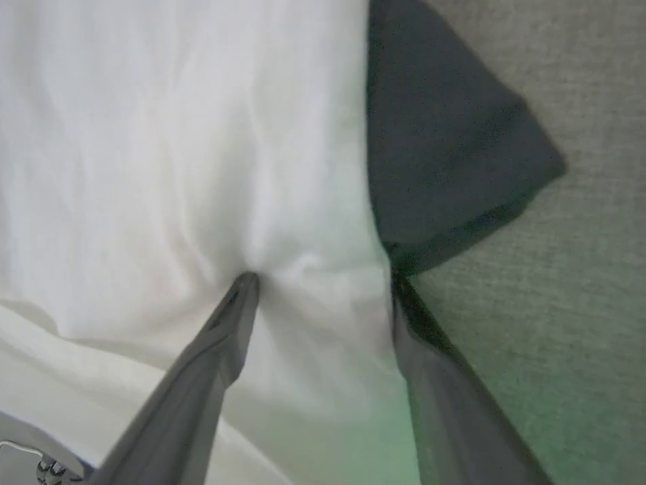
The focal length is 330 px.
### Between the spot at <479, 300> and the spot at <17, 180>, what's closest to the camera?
spot at <479, 300>

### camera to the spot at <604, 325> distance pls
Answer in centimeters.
7.9

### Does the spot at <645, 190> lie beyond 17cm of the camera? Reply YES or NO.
NO

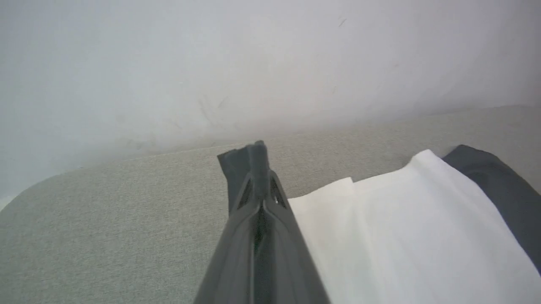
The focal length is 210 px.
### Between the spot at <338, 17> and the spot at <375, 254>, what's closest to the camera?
spot at <375, 254>

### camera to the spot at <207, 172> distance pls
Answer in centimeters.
29.2

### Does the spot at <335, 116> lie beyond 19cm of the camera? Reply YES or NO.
YES

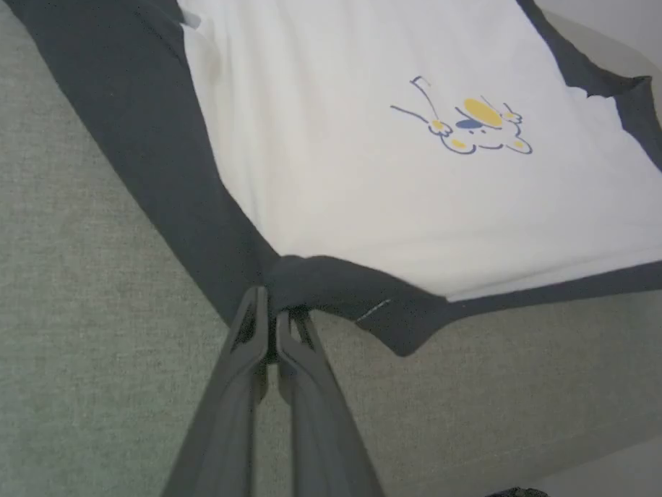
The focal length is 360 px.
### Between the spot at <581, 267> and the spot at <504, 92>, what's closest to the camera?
spot at <581, 267>

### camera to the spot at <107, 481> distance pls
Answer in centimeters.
10.5

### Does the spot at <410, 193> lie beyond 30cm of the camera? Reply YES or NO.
NO

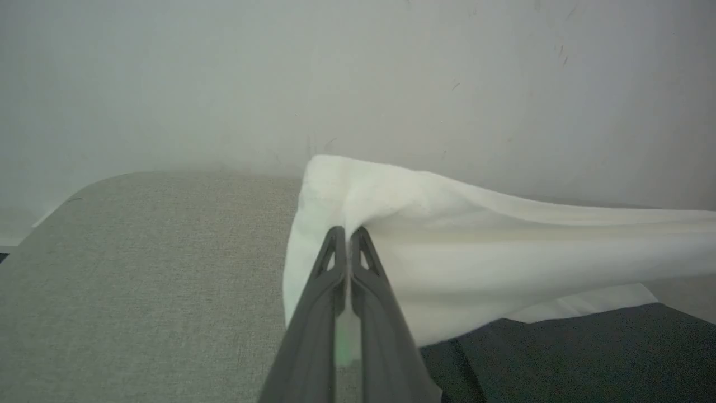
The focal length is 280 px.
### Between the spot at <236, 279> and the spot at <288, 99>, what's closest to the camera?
spot at <236, 279>

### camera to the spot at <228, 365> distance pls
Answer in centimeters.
18.2

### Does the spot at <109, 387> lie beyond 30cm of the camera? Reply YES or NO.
NO

